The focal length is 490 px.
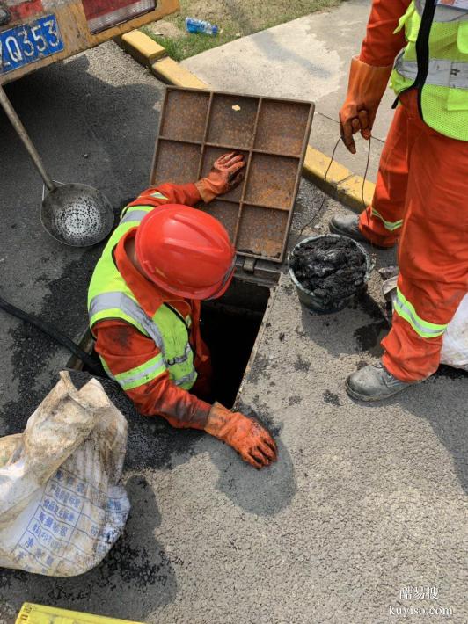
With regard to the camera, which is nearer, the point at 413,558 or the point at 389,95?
the point at 413,558

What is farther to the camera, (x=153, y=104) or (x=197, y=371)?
(x=153, y=104)

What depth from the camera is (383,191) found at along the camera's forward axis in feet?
10.6

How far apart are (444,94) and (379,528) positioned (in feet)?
6.94

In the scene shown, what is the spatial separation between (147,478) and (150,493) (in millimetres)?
85

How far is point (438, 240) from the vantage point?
7.91ft

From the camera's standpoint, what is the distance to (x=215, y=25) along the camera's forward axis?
5.71m

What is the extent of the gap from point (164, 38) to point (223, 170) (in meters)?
3.14

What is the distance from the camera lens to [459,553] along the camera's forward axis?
2.44 m

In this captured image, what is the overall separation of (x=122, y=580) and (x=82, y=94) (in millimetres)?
4526

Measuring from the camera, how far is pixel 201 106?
352 centimetres

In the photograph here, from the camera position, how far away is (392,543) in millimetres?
2465

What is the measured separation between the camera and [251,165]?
3.42 m

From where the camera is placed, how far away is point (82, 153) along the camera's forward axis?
4484mm

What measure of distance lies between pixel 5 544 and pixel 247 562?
3.73 ft

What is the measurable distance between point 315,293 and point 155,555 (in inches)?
67.5

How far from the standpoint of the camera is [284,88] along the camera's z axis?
4988 mm

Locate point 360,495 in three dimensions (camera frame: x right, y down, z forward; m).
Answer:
(0.68, 0.98, 2.60)

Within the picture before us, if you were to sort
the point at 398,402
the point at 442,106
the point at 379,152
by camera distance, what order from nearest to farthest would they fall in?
the point at 442,106 < the point at 398,402 < the point at 379,152

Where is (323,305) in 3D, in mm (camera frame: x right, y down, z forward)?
(563, -42, 3061)

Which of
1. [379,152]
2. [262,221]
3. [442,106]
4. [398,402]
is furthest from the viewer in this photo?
[379,152]

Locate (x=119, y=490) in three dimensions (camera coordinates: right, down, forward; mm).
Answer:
(-596, 930, 2523)

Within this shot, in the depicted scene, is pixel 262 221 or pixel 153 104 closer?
pixel 262 221
